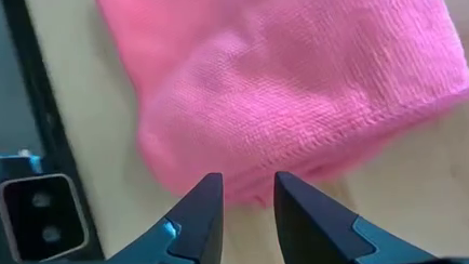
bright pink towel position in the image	column 290, row 67
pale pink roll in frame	No
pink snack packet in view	No
